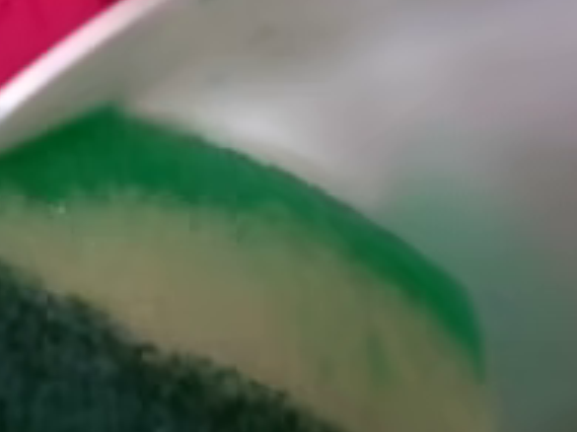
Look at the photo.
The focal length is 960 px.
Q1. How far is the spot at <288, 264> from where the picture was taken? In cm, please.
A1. ~8.7 cm.

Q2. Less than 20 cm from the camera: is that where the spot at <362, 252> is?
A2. Yes.

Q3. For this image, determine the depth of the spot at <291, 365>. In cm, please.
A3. ~8.6 cm.

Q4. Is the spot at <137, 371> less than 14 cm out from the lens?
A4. Yes.

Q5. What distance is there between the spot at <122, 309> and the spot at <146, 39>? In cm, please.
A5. ~2.3 cm.

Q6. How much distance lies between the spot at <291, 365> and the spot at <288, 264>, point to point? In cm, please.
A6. ~0.9 cm.

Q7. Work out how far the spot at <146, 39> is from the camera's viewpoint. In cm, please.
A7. ~8.2 cm.

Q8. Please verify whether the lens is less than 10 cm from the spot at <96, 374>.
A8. Yes.

